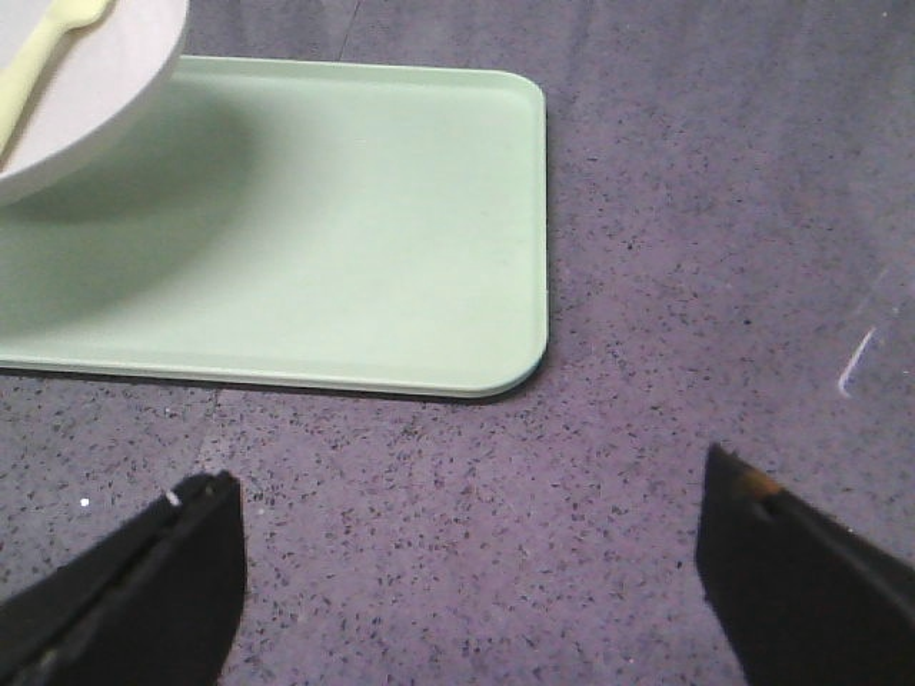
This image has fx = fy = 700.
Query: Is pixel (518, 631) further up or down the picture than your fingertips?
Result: down
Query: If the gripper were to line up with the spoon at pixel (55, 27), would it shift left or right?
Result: left
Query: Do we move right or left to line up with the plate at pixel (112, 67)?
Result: left
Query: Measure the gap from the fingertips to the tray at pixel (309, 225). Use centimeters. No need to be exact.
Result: 28
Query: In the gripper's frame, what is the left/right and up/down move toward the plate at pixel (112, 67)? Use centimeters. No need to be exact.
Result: left by 15 and up by 7
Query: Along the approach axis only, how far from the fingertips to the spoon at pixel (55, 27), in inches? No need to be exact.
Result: 10
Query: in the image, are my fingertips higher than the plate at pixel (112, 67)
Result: no
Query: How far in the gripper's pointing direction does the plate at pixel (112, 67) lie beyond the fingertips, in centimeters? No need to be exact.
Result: 23
